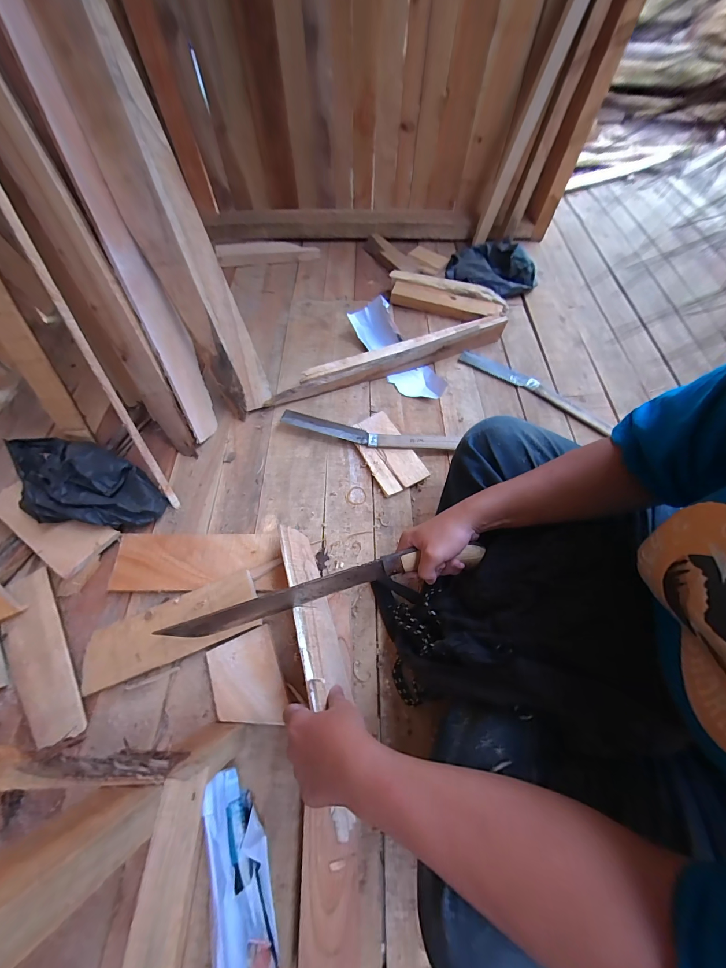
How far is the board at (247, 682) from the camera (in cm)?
46.2
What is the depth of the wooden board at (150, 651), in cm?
48.5
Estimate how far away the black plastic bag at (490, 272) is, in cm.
90.5
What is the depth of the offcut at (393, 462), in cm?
65.7
